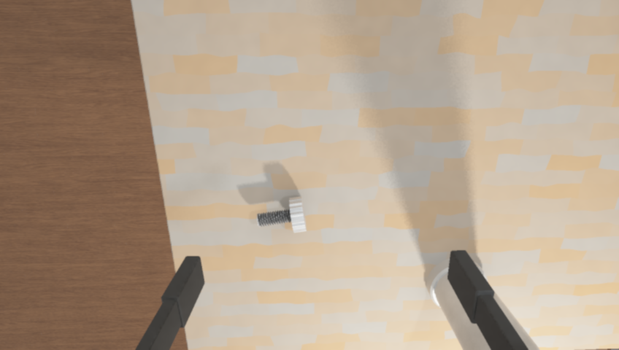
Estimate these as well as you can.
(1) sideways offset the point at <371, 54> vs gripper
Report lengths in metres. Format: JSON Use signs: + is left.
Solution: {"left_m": -0.063}
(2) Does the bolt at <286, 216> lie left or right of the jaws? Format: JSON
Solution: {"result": "left"}
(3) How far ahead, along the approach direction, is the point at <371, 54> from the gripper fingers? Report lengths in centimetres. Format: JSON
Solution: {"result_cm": 33.1}
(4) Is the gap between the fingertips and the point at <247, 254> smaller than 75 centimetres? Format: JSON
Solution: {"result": true}
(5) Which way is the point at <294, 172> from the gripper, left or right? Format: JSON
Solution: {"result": "left"}
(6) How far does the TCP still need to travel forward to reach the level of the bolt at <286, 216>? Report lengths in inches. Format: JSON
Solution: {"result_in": 11.6}
